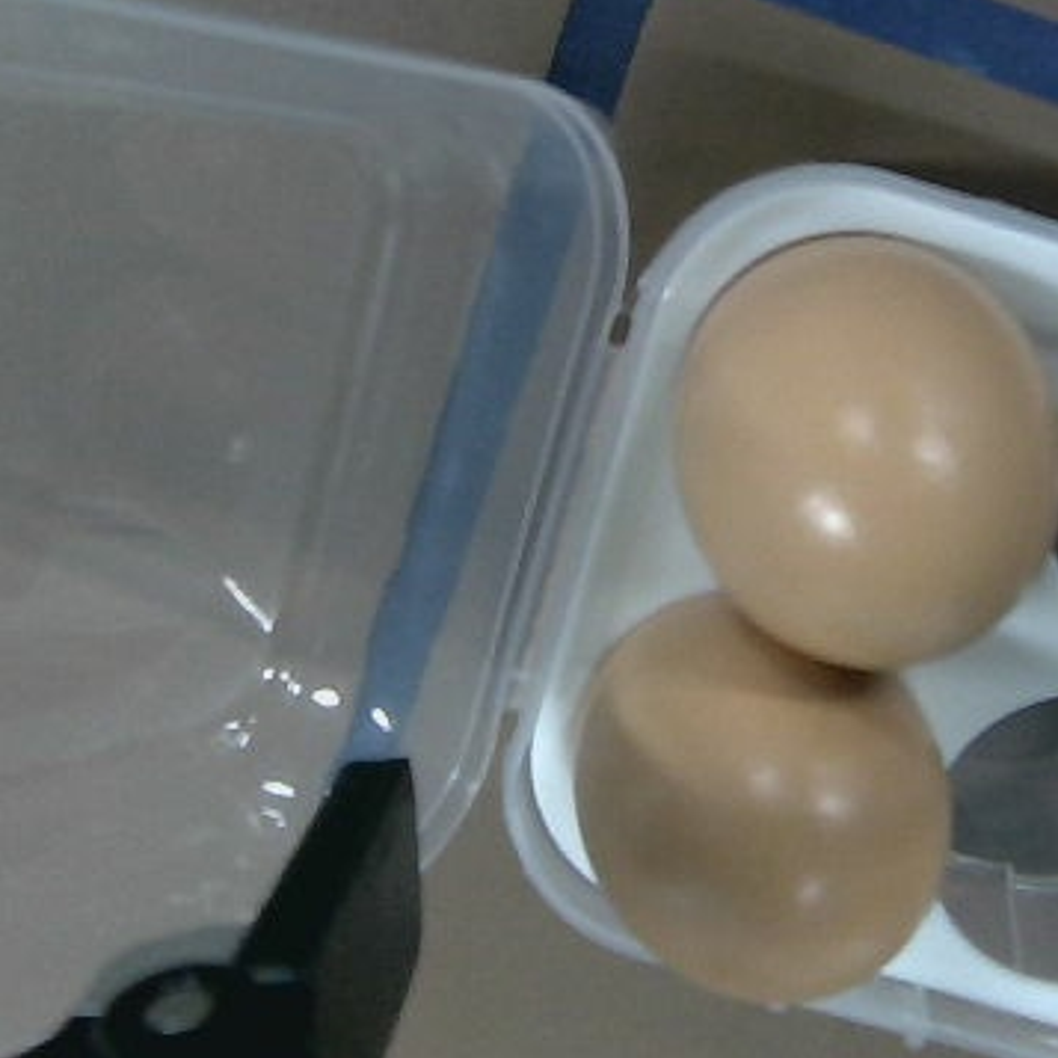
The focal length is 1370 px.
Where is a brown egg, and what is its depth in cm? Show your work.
Pixel: (760, 783)
Endpoints: (581, 726), (932, 898)
Size in pixels = √((932 − 581)² + (898 − 726)²) = 391 px
Real size ≈ 4.3 cm
Depth = focal length × real size / size in pixels = 1370 × 4.3 / 391 = 15.1 cm
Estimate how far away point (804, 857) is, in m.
0.141
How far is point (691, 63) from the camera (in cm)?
18.2
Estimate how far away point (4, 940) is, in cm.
21.6
